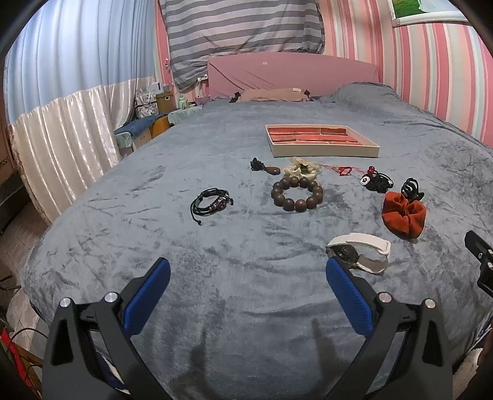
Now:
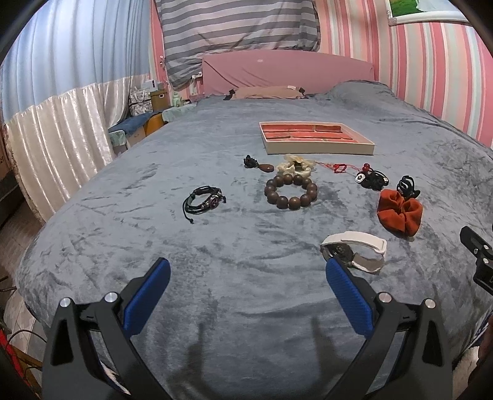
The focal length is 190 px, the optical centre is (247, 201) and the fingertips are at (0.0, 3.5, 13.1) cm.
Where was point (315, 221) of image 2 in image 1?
[321, 223]
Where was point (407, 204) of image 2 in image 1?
[411, 206]
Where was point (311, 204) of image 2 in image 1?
[317, 206]
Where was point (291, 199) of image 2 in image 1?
[297, 201]
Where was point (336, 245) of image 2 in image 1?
[340, 246]
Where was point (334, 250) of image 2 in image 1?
[339, 252]
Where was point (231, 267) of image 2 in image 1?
[239, 268]
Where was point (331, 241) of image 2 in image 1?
[336, 242]
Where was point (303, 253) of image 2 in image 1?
[309, 255]
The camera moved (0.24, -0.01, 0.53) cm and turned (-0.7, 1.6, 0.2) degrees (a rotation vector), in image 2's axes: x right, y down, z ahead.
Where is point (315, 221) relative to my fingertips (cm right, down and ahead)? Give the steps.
In image 1: (321, 223)
Lens distortion: small
With the camera's turn undone = (321, 223) rotated by (0.7, -1.6, -0.2) degrees = (315, 220)
Disparity in y = 220 - 221 = -1 px, too small to triangulate
Estimated depth ~ 26.8 cm
Right of the camera ~ 10.1 cm
Down from the camera ~ 3.0 cm
From the fingertips = (right, down, depth) - fingertips = (10.1, 3.0, 26.8) - (0.0, 3.5, 13.1) = (10.1, -0.5, 13.7) cm
Between the fingers? no
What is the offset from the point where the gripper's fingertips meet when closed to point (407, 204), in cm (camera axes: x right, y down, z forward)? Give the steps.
In image 1: (411, 206)
Lens distortion: too large to triangulate
Estimated depth ~ 21.8 cm
Right of the camera ~ 24.9 cm
Down from the camera ~ 0.4 cm
From the fingertips = (right, down, depth) - fingertips = (24.9, 0.4, 21.8) - (0.0, 3.5, 13.1) = (24.9, -3.1, 8.7) cm
Between the fingers? no
